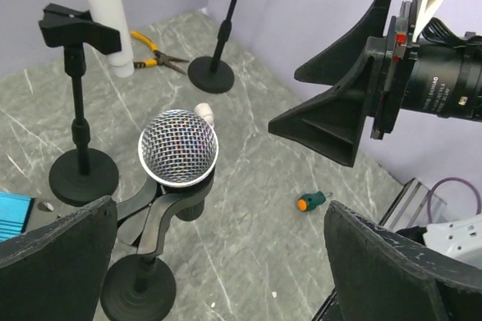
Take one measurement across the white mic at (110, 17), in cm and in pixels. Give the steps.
Physical span ~ 2.8 cm
Edge pixels: (97, 22), (124, 13)
Span in pixels = sqrt((124 - 97)**2 + (22 - 13)**2) = 28 px
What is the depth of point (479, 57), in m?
0.250
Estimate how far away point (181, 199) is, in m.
0.265
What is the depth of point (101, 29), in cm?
35.2
